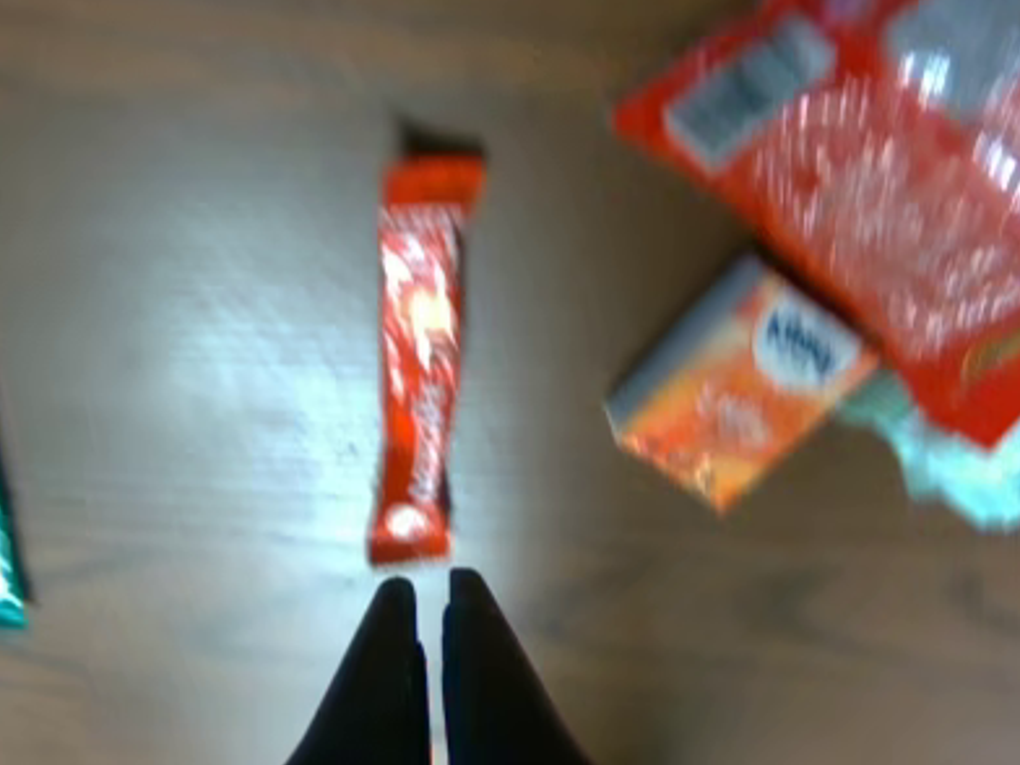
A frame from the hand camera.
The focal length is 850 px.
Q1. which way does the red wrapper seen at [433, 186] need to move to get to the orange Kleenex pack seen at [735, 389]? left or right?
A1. right

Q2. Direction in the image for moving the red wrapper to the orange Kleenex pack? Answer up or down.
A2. down

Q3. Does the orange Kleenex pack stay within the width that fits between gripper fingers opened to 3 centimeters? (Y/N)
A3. N

